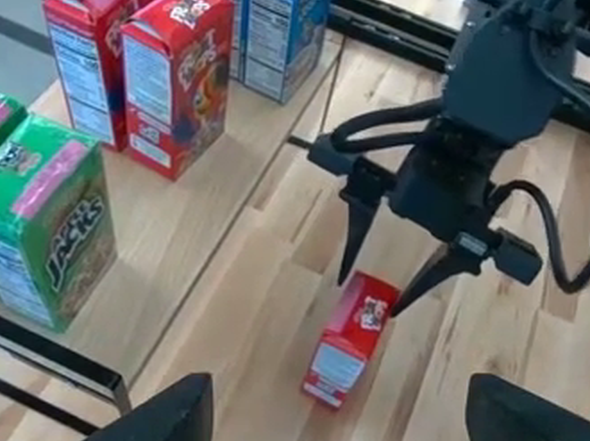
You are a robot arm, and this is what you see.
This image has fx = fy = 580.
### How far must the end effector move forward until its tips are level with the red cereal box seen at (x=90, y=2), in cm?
30.4

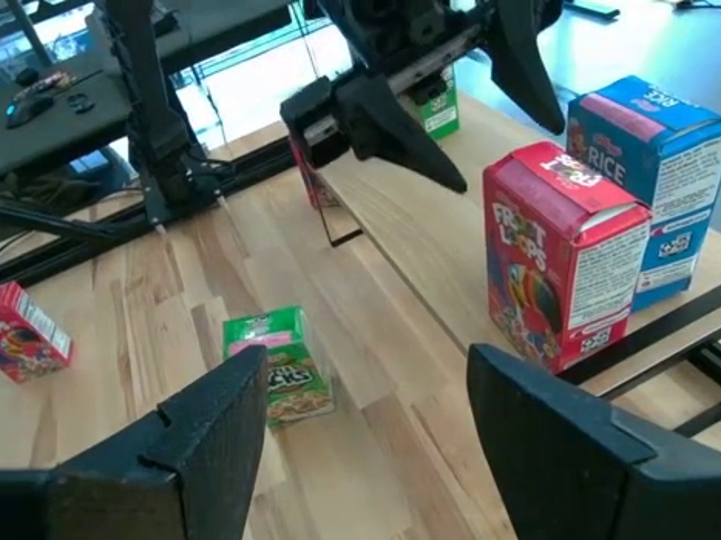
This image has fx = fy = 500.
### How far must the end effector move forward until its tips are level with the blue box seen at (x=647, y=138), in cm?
15.4

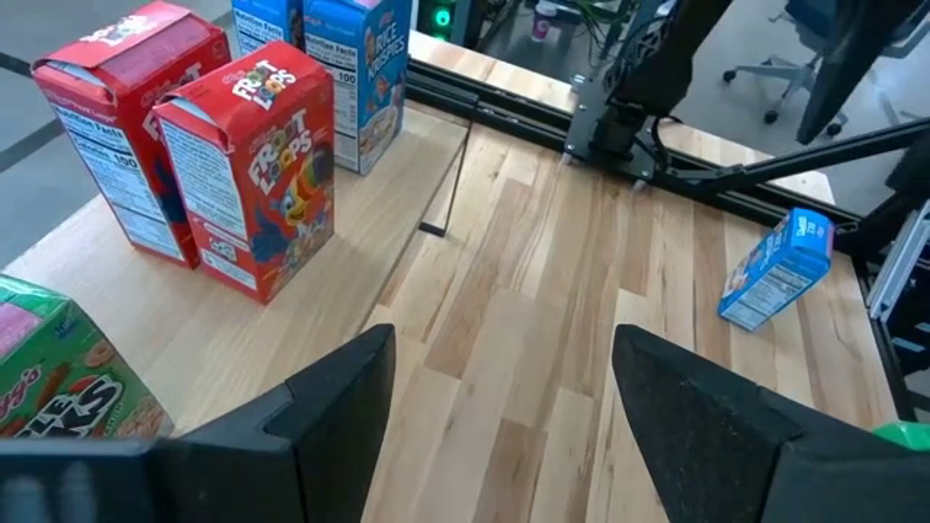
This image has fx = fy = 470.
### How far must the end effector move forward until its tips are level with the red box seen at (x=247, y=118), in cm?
10.7

